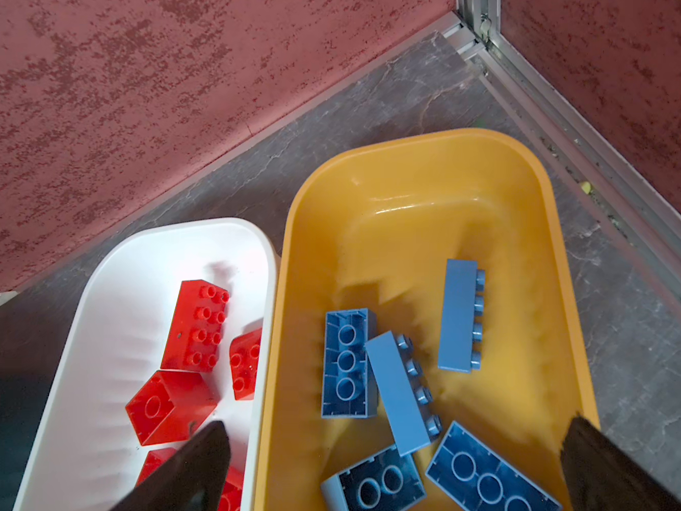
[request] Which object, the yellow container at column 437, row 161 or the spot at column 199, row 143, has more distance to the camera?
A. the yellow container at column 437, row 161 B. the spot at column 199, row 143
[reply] B. the spot at column 199, row 143
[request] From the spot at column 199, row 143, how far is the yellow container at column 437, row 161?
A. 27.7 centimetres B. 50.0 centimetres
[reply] A. 27.7 centimetres
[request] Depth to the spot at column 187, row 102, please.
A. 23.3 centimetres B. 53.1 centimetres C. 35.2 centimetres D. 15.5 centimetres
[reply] C. 35.2 centimetres
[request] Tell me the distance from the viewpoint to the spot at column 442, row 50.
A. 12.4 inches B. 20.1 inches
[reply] A. 12.4 inches
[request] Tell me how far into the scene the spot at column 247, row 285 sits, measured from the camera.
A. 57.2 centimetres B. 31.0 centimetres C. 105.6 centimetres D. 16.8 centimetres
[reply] B. 31.0 centimetres
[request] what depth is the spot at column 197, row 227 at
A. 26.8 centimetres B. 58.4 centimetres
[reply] A. 26.8 centimetres
